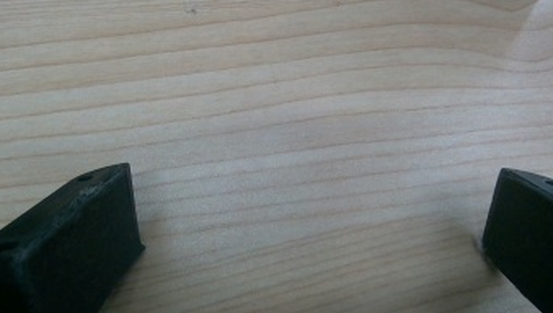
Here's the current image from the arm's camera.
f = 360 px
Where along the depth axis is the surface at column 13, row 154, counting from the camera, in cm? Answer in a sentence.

The surface at column 13, row 154 appears at a camera distance of 11.3 centimeters.

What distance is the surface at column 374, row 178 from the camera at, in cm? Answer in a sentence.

In this image, the depth of the surface at column 374, row 178 is roughly 10.9 centimeters.

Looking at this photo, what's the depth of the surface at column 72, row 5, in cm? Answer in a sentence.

Along the camera's viewing axis, the surface at column 72, row 5 is 14.2 centimeters out.

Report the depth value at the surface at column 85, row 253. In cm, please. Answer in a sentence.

The estimated depth of the surface at column 85, row 253 from the camera is 6.6 centimeters.

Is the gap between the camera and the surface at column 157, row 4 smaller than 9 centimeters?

nope

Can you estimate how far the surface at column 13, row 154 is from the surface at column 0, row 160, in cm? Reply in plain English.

Straight-line distance, the surface at column 0, row 160 to the surface at column 13, row 154: 0.4 centimeters.

